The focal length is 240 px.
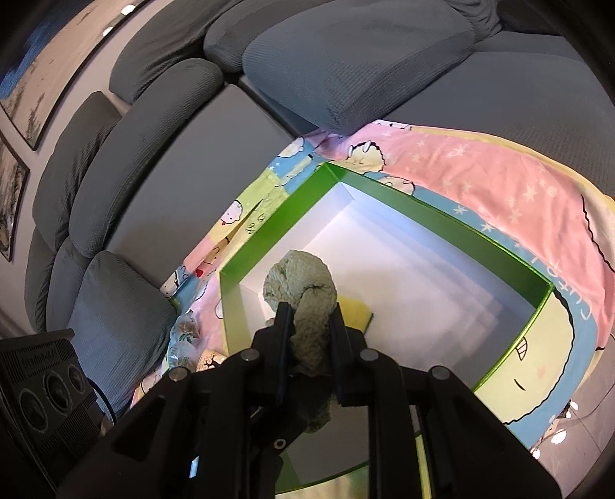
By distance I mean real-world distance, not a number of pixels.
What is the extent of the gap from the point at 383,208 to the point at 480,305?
0.453ft

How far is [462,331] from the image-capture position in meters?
0.145

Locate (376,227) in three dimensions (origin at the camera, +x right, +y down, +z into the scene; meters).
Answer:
(0.078, -0.026, 0.264)

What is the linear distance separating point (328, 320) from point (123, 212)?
2.476 feet

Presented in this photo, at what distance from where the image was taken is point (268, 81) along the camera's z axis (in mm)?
423

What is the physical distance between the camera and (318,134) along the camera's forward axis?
0.590 meters

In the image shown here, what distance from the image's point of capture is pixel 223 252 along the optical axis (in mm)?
612

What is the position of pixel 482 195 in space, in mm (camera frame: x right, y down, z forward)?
(196, -62, 209)

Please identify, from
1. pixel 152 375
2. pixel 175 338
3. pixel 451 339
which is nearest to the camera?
pixel 451 339

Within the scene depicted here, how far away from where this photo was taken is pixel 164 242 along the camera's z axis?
609 millimetres

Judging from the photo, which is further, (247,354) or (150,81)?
(150,81)

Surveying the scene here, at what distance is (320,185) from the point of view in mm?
294

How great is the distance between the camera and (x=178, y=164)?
21.74 inches

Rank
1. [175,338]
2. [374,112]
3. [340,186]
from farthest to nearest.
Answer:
[374,112] > [175,338] > [340,186]

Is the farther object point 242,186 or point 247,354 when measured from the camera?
point 242,186

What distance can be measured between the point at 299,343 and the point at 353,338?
23 millimetres

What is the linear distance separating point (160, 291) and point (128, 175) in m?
0.353

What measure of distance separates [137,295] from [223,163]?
43.3cm

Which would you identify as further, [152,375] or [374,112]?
[152,375]

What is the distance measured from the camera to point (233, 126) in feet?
1.822

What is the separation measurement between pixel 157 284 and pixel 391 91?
32.96 inches

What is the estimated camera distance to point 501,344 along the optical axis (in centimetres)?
11.7

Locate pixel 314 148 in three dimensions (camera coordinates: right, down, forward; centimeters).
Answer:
(1.5, -27.2, 58.5)
